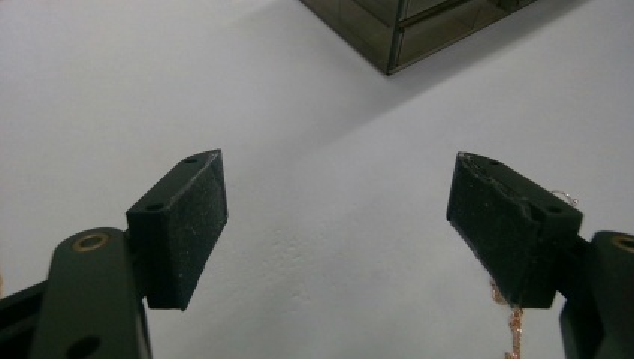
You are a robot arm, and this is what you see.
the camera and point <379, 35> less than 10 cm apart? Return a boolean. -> false
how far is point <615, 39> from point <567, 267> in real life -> It comes to 25.8 cm.
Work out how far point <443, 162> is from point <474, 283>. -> Roughly 6.8 cm.
